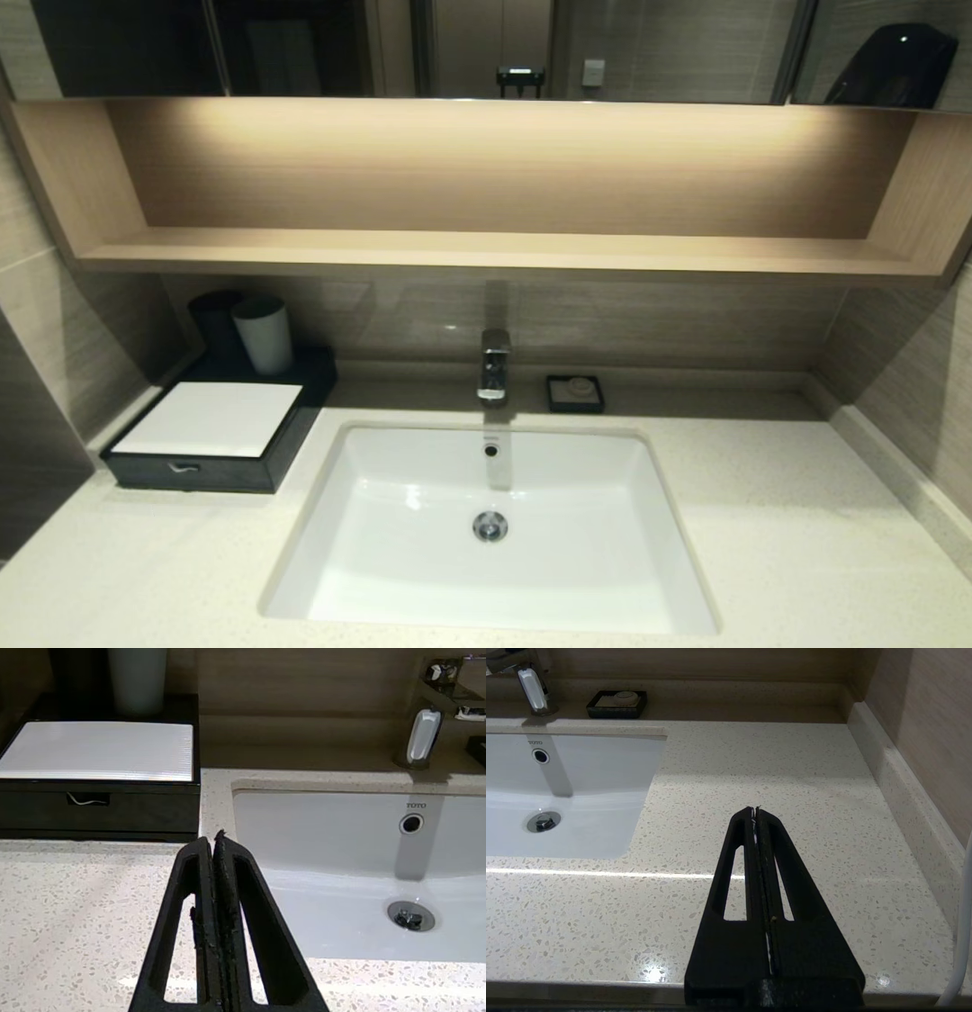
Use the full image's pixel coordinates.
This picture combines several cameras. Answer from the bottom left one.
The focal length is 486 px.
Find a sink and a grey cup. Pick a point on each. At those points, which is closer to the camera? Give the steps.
Sink: at (440, 887), depth ≈ 65.9 cm
Grey cup: at (136, 661), depth ≈ 54.7 cm
Compare the depths: 54.7 < 65.9
Closer to the camera: grey cup
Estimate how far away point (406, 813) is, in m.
0.62
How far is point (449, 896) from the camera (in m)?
0.65
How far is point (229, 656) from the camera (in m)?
0.63
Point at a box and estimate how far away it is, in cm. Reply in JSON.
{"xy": [90, 806], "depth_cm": 46.6}
